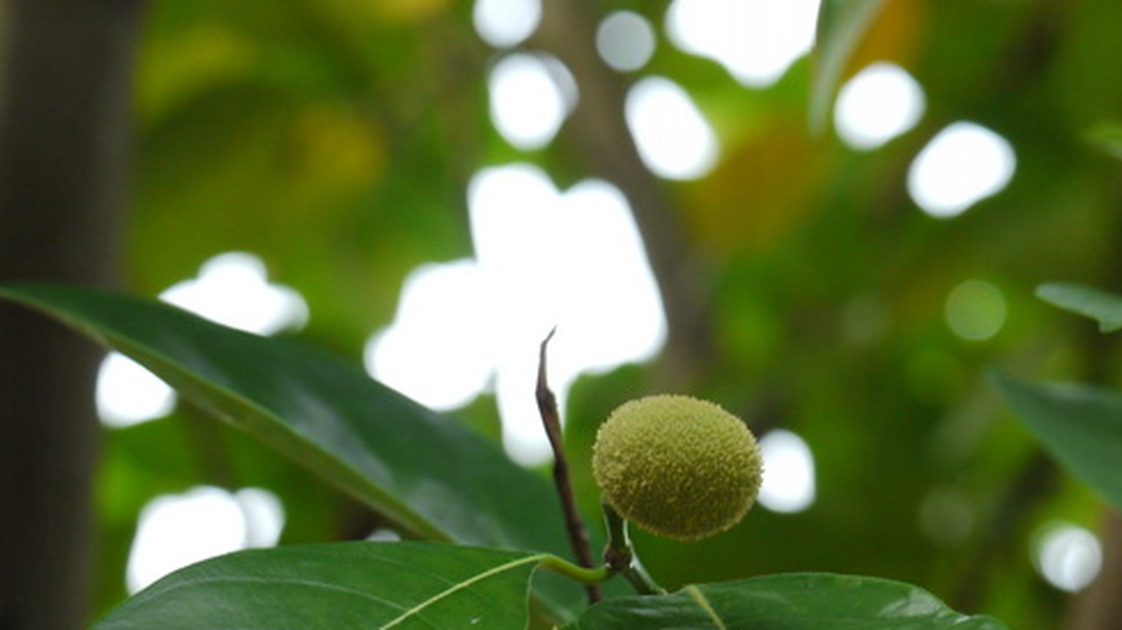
Input: Give me a length estimate for the plant stem at (562, 472).
(A) 0.052 meters
(B) 0.030 meters
(C) 0.090 meters
Output: (A)
Input: Let me know whether the green fruit at (677, 465) exceeds 0.05 meters in width.
(A) No
(B) Yes
Output: (A)
Input: Depth reading at the green leaf at (325, 419)?
(A) 0.548 meters
(B) 0.989 meters
Output: (A)
Input: Tell me how far into the scene the green fruit at (677, 465) sits, measured from the camera.
(A) 0.463 meters
(B) 0.155 meters
(C) 0.090 meters
(D) 0.268 meters
Output: (A)
